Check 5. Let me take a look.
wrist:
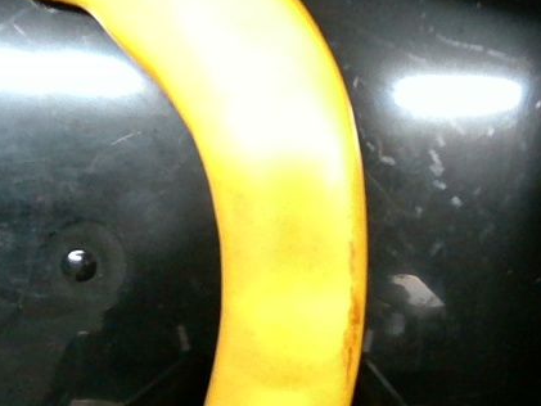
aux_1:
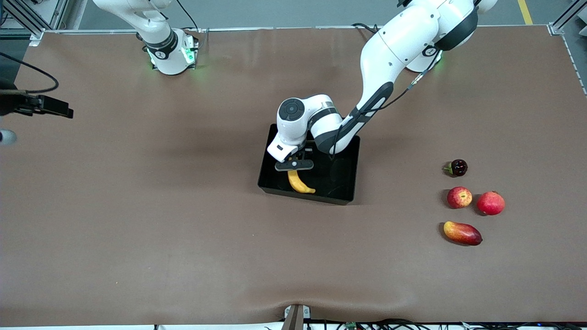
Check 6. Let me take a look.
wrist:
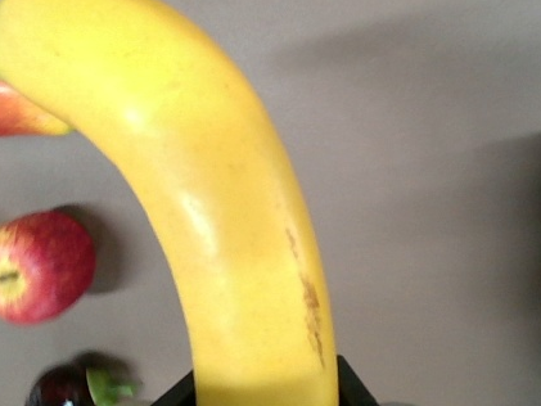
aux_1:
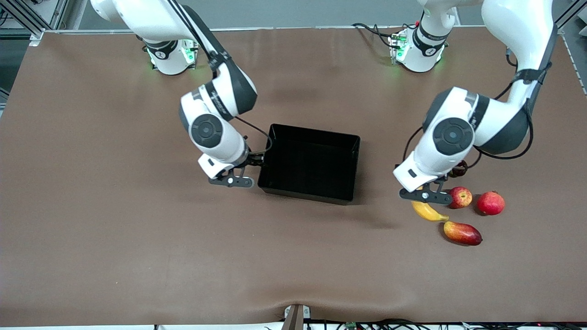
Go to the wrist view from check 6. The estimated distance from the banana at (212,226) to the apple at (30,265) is 25.4 cm.
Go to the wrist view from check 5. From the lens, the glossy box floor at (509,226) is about 13.8 cm away.
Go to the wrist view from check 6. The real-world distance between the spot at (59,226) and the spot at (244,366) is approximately 26.7 cm.
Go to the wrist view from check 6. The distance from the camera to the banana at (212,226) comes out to 10.9 cm.
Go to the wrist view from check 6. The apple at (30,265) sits 32.0 cm from the camera.
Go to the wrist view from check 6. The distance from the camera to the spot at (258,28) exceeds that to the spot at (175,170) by 20.4 cm.
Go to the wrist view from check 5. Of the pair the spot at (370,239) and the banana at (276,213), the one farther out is the spot at (370,239).
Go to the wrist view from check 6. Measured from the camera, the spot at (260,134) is 11.4 cm away.
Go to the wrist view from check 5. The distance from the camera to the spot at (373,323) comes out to 14.3 cm.
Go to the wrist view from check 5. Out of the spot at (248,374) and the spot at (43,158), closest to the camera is the spot at (248,374).
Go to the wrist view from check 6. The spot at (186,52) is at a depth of 11.2 cm.
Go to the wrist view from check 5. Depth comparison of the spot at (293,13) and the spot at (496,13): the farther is the spot at (496,13).
